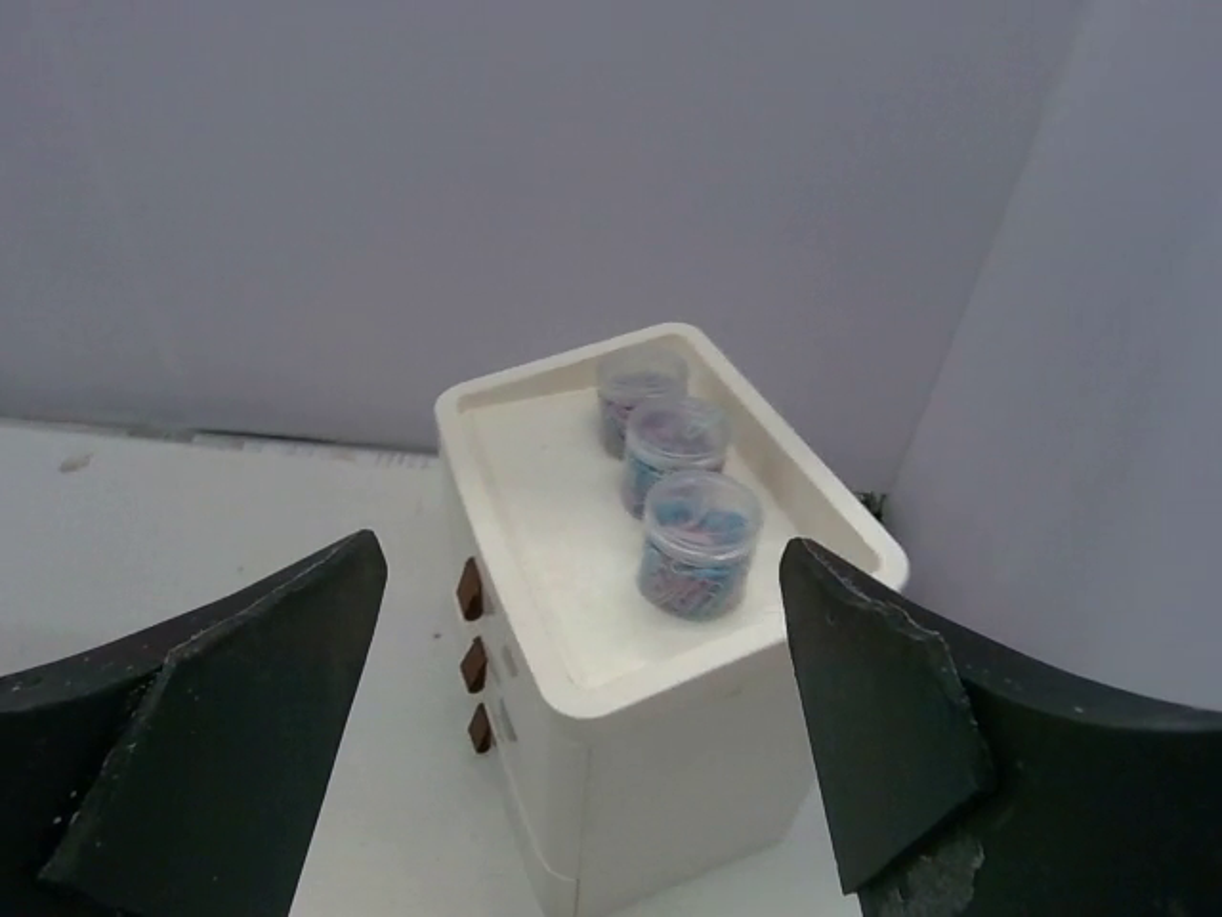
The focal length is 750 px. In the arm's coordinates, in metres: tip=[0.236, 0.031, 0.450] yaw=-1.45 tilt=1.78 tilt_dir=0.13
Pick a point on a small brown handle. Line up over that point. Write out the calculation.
Small brown handle: at (472, 667)
Where the gripper would land: below the picture
Offset right in the picture ≈ -0.073 m
Offset up in the picture ≈ 0.195 m
Picture right, in the arm's axes = (cos(yaw), sin(yaw)) = (cos(-1.45), sin(-1.45)) = (0.121, -0.993)
Picture up, in the arm's axes = (-sin(yaw), cos(yaw)) = (0.993, 0.121)
Move = offset right × picture right + offset up × picture up = -0.073 × (0.121, -0.993) + 0.195 × (0.993, 0.121) = (0.185, 0.096) m
Goal = tip + move = (0.236, 0.031) + (0.185, 0.096) = (0.421, 0.127) m
Distance to move = √(0.185² + 0.096²) = 0.208 m
Already lined up (within 0.02 m)? 0.208 ≥ 0.02, so no
